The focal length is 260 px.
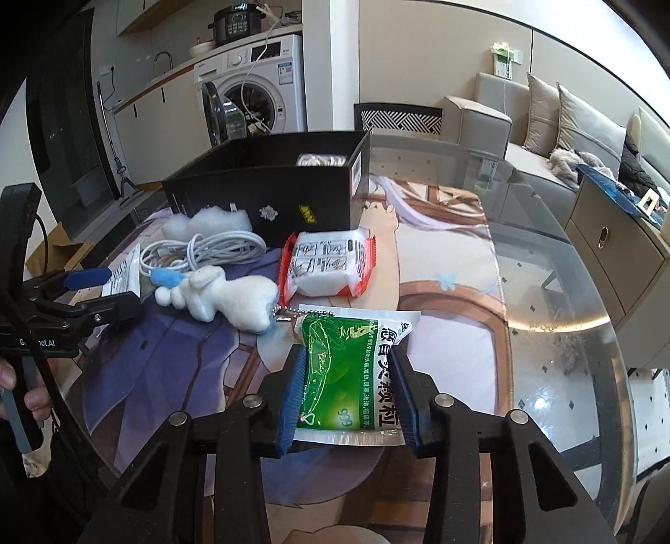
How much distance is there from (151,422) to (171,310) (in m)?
0.092

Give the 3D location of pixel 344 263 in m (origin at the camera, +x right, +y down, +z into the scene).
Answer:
(-0.002, -0.017, 0.162)

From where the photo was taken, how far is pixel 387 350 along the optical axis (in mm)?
116

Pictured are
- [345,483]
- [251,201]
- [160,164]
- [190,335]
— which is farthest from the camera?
[160,164]

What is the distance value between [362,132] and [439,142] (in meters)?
0.359

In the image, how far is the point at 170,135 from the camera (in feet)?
3.936

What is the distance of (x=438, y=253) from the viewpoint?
20.5 cm

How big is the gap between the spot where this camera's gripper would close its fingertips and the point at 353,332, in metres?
0.016

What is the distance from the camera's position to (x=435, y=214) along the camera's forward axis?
24.8 centimetres

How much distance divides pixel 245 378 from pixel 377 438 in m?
0.081

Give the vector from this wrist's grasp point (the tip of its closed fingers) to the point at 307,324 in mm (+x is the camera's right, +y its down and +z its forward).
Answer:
(-22, -18, 2)

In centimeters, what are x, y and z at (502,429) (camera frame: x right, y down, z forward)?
(5.1, 4.6, 6.4)

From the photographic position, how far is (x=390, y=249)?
8.22 inches

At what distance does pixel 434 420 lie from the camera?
0.071 meters

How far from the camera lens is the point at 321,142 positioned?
9.58 inches

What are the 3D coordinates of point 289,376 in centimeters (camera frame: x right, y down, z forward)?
(-2.2, 3.2, 9.1)

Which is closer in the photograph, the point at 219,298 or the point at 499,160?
the point at 219,298

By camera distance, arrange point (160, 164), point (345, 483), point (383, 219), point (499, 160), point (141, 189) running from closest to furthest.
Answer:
point (345, 483)
point (383, 219)
point (499, 160)
point (160, 164)
point (141, 189)

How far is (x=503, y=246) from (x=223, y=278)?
9.58 inches

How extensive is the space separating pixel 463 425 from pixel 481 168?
0.480 m

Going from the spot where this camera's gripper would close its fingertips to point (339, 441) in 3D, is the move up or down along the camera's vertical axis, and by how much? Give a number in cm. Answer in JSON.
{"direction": "down", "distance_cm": 2.8}

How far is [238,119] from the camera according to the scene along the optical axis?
32.61 inches

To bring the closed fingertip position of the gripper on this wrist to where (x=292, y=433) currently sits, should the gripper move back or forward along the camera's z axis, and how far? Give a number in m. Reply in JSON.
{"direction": "back", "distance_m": 0.053}

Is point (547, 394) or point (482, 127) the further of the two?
point (482, 127)

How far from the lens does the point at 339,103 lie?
1003mm

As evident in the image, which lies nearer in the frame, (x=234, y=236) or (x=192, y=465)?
(x=192, y=465)

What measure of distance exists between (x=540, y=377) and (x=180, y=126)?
1936 mm
